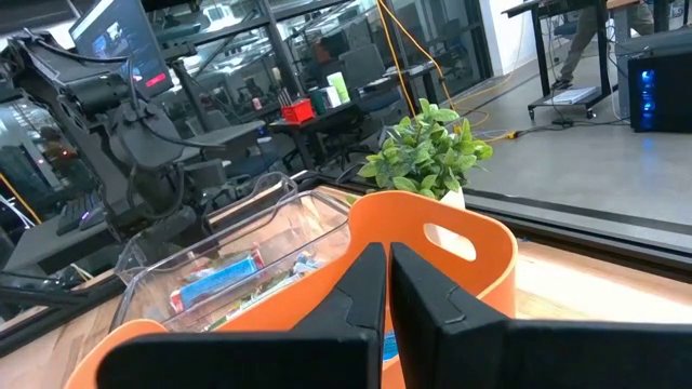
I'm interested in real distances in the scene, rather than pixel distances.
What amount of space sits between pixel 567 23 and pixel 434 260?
165.03 inches

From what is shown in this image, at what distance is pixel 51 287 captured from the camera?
1.953ft

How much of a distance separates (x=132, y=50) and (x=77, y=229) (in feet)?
1.838

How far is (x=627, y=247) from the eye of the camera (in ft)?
1.078

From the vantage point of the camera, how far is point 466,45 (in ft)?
14.525

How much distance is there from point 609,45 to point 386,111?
184.6 centimetres

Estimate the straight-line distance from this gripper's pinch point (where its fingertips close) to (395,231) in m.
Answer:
0.234

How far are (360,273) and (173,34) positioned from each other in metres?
3.682

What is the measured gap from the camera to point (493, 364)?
0.133 ft

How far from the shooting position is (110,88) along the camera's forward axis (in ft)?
1.275

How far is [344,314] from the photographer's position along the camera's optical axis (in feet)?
0.205

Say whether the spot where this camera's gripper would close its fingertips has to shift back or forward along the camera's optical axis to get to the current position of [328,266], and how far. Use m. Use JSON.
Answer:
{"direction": "forward", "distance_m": 0.250}

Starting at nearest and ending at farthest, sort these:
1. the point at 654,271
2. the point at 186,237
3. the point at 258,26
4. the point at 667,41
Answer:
the point at 654,271, the point at 186,237, the point at 667,41, the point at 258,26

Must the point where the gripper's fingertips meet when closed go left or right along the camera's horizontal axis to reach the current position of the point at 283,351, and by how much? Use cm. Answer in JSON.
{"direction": "left", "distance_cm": 1.7}

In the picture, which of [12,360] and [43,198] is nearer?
[12,360]

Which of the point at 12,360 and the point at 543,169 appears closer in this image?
the point at 12,360

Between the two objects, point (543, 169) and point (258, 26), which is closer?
point (543, 169)

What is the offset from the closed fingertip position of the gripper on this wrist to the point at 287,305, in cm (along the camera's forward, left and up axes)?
(24.1, 7.4, -9.1)

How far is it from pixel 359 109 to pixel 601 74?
2108 millimetres

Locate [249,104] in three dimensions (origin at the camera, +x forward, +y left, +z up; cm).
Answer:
(345.8, 99.7, 90.0)

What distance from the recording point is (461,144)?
383 millimetres

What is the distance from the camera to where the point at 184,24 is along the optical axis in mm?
3102

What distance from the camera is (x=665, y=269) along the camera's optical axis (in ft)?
1.009

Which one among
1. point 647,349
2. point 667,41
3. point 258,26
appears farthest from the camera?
point 258,26

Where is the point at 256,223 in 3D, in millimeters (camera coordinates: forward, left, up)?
(615, 164, -49)

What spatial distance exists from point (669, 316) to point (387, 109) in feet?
8.512

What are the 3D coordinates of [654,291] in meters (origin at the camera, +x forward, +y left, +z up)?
(0.291, -0.255, -0.080)
